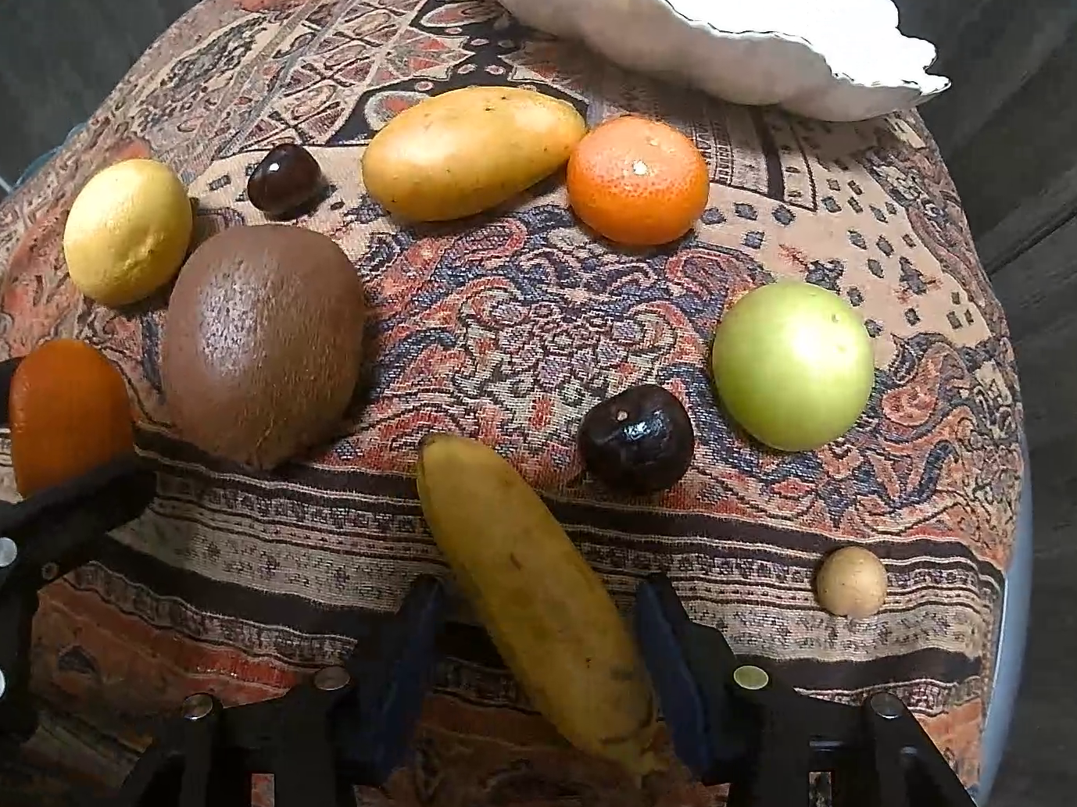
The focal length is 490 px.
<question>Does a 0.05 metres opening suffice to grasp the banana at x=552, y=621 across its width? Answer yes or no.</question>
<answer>yes</answer>
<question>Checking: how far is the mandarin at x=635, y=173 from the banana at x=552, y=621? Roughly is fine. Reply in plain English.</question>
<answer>Close to 0.13 metres.</answer>
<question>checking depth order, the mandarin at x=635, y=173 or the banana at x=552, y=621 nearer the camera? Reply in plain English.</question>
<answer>That would be the banana.</answer>
